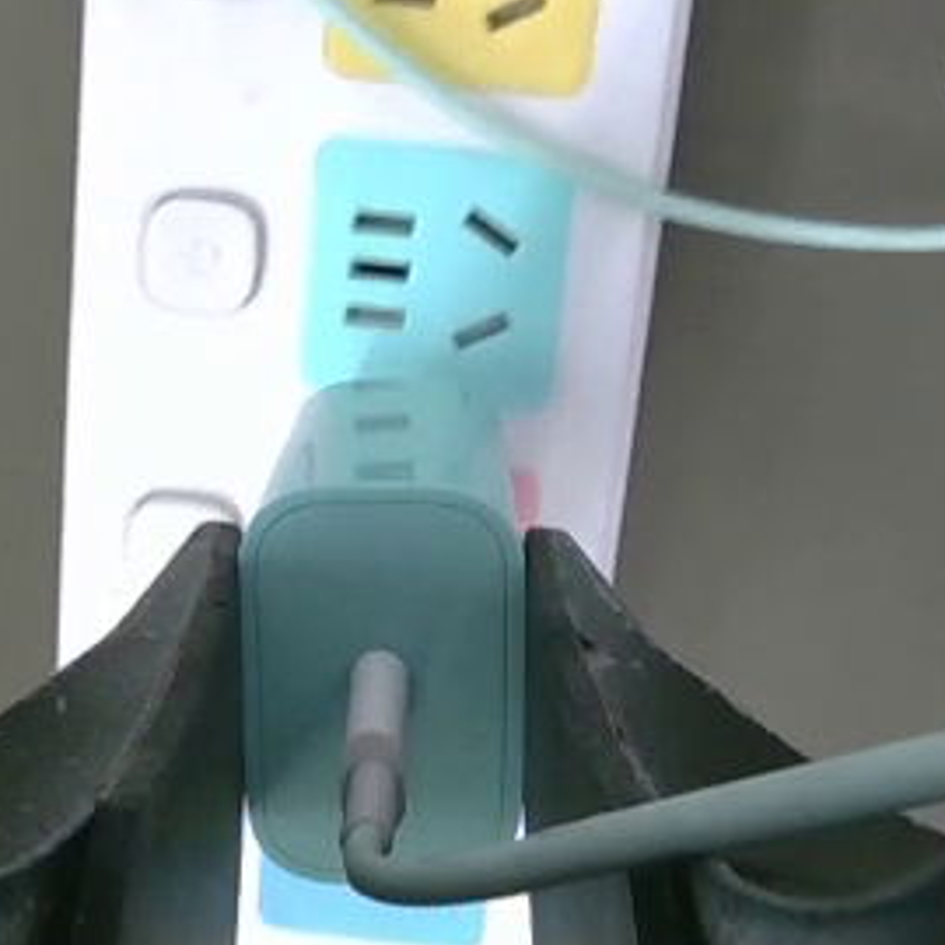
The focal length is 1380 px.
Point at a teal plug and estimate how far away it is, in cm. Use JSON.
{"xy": [379, 684], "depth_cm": 10.0}
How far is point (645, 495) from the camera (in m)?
0.219
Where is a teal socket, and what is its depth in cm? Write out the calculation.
Pixel: (439, 267)
Edges: (309, 262), (563, 291)
Apparent span = √((563 - 309)² + (291 - 262)²) = 256 px
True span ≈ 3.4 cm
Distance from the camera = focal length × true span / apparent span = 1380 × 3.4 / 256 = 18.3 cm
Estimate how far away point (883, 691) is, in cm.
22.4
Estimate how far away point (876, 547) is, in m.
0.219
